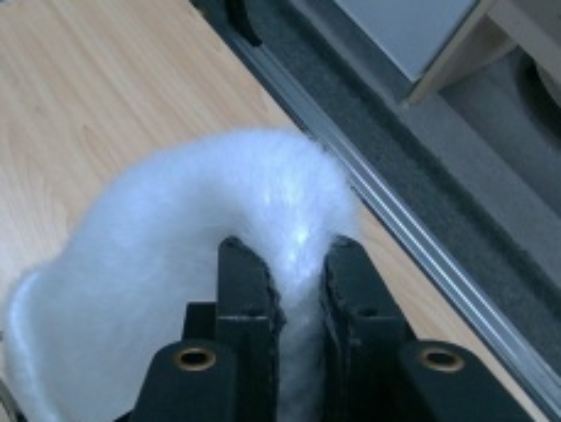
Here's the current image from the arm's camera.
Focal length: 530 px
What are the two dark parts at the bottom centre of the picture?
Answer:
The gripper's fingers
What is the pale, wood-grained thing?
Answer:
A table or desk top
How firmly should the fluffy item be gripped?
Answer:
Gently, since it's soft
ok so point (246, 256) and the spot near (153, 266), which one is further away from the camera in this shot
Answer:
the spot near (153, 266)
